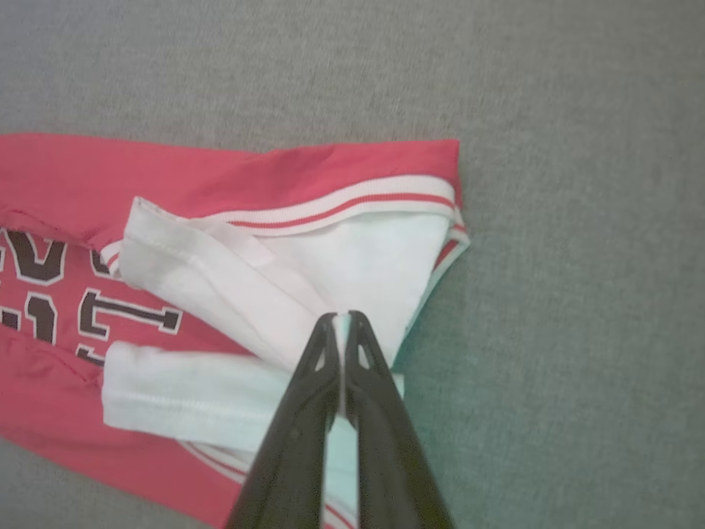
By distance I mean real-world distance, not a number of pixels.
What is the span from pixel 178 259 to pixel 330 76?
124 mm

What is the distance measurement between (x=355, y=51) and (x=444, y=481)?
8.43 inches

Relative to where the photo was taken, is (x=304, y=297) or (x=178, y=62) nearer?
(x=304, y=297)

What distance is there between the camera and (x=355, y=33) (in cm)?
19.9

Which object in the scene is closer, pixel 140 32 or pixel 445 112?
pixel 445 112

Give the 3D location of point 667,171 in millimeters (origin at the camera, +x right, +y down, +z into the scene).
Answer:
(138, -41, 163)

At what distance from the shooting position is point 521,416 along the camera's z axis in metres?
0.15

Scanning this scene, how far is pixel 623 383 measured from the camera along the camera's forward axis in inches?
5.87

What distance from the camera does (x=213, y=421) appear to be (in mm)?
146

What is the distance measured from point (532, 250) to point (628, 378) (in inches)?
2.59

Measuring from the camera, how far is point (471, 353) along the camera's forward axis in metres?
0.16

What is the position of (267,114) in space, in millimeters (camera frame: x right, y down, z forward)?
(-45, -79, 194)

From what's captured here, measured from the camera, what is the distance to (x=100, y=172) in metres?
0.19

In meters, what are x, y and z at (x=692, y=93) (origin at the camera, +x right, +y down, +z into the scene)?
(0.155, -0.078, 0.170)

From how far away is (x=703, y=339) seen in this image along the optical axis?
148 mm

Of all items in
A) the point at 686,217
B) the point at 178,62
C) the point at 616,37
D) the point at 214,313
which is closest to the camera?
the point at 214,313

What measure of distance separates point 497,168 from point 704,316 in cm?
10.6

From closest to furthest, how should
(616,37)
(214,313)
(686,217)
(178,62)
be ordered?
(214,313), (686,217), (616,37), (178,62)

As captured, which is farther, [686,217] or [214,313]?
[686,217]

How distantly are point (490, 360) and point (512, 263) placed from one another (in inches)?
1.73

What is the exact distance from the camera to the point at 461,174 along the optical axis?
0.17 meters

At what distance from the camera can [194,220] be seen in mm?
154

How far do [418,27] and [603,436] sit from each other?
211mm
